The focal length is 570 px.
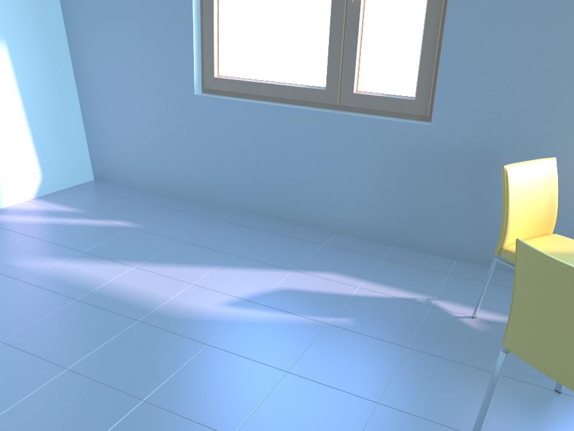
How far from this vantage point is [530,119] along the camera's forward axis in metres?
2.72

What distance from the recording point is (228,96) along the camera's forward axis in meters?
3.53

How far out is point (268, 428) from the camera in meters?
1.82

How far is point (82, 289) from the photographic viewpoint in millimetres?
2630

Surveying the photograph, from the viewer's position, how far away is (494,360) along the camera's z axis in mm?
2225

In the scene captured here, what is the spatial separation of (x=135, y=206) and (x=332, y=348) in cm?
193

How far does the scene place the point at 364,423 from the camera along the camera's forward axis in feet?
6.10

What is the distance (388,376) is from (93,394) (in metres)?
1.06

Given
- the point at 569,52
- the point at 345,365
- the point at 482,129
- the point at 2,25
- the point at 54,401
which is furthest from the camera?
the point at 2,25

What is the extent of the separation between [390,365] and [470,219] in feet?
3.77

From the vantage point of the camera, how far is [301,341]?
90.4 inches

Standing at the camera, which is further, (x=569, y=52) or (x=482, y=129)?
(x=482, y=129)

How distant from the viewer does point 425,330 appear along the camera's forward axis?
2.42 m

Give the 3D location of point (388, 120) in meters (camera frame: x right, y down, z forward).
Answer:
(0.54, -0.50, 3.04)

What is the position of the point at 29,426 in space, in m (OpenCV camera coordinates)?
(-0.82, 0.67, 1.78)

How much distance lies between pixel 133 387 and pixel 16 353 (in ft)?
1.69

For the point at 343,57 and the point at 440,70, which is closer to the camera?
the point at 440,70

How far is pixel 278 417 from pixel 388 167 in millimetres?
1662

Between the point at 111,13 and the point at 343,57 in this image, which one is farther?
the point at 111,13

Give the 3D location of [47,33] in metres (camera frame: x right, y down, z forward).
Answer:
(-1.57, -1.19, 3.73)

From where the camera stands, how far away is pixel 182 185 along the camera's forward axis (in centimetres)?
381

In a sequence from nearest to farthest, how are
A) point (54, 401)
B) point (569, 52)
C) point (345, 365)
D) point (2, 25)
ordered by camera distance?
point (54, 401)
point (345, 365)
point (569, 52)
point (2, 25)

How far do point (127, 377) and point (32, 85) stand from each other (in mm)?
2399
